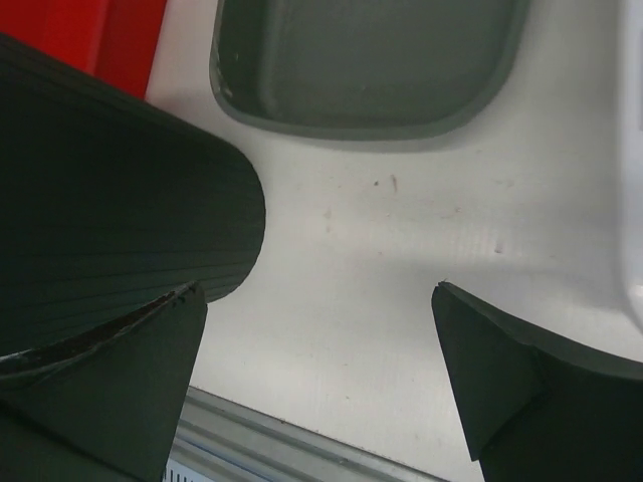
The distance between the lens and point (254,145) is forty centimetres.
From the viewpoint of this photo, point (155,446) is ten centimetres away.
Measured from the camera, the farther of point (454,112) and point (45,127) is point (454,112).
